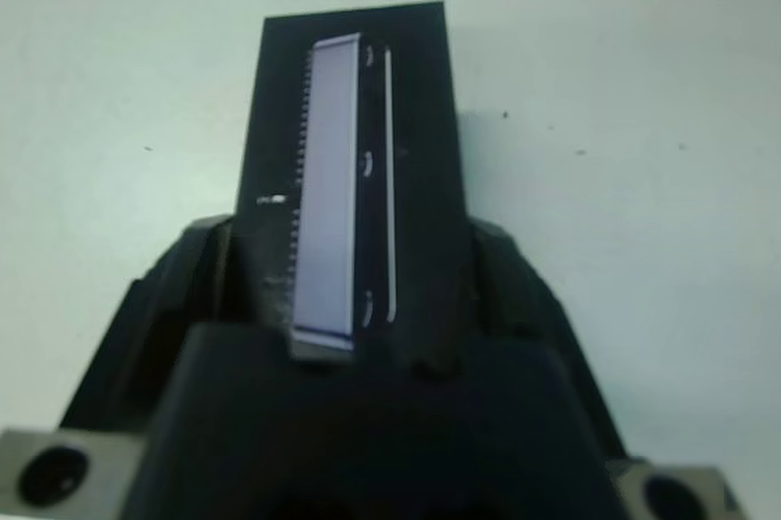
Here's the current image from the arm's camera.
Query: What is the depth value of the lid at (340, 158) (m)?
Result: about 0.104 metres
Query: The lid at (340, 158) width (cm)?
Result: about 5.5 centimetres
